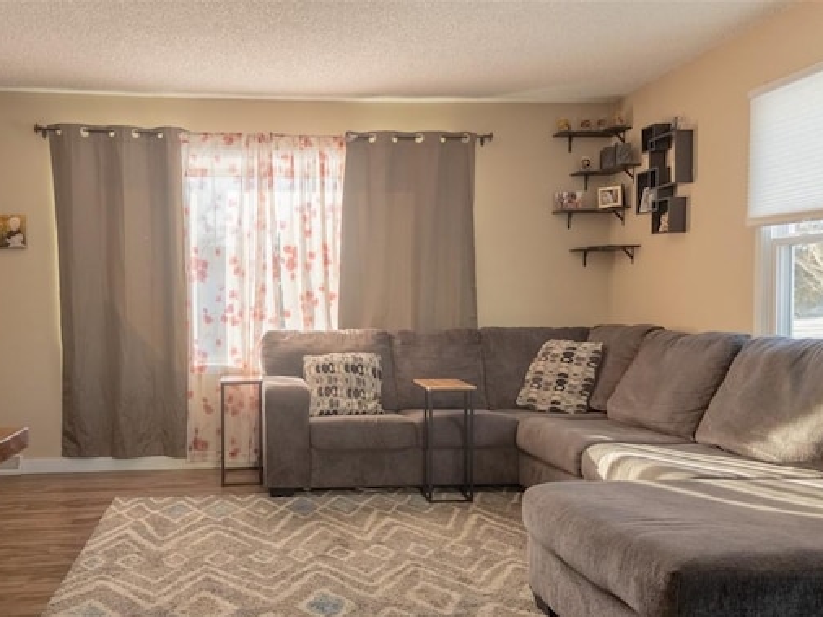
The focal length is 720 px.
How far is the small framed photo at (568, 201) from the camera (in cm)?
499.2
